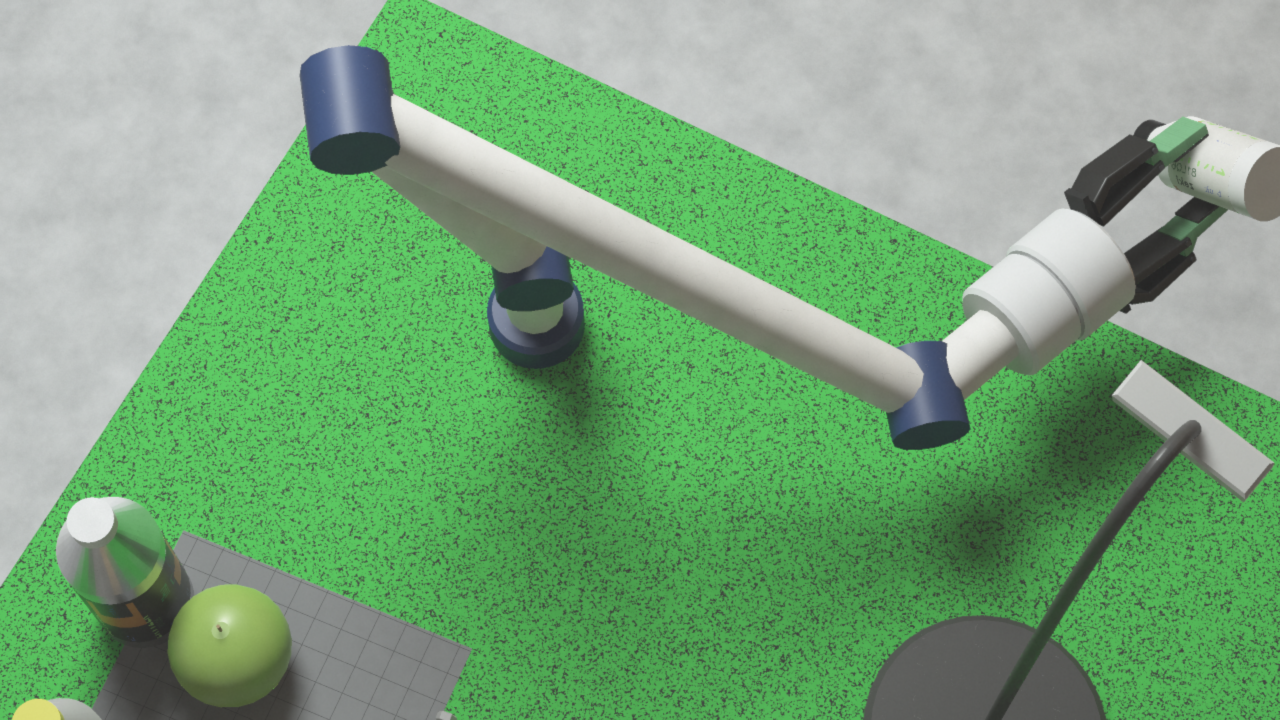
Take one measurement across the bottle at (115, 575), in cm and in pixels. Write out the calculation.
True span: about 6.6 cm
Opposite edges: (83, 600), (165, 539)
Apparent span = sqrt((165 - 83)^2 + (600 - 539)^2) = 102 px
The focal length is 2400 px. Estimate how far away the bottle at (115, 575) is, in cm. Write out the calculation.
Depth = focal length * true span / apparent span = 2400 * 6.6 / 102 = 155.3 cm
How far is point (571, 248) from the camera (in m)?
1.49
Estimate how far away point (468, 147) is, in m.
1.45
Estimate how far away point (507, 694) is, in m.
1.67
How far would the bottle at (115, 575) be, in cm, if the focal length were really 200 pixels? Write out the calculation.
Depth = focal length * true span / apparent span = 200 * 6.6 / 102 = 12.9 cm
